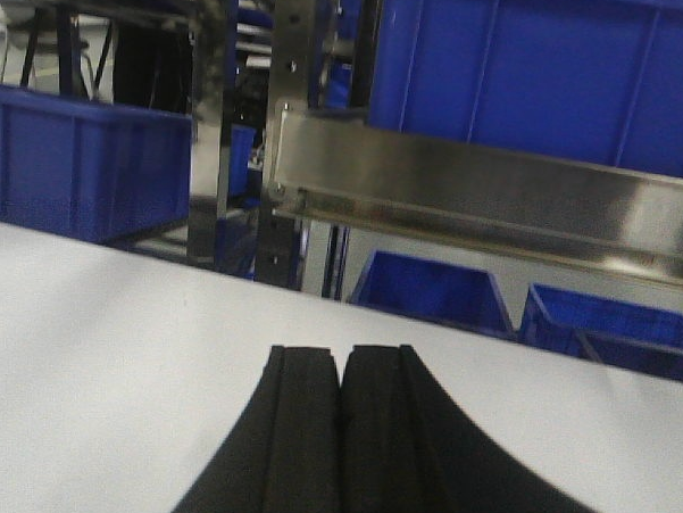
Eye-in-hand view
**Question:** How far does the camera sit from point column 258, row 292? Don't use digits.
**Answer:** Twenty-three inches.

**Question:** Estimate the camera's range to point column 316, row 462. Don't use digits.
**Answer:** Three inches.

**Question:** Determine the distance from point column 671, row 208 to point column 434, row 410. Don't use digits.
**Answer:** Twenty inches.

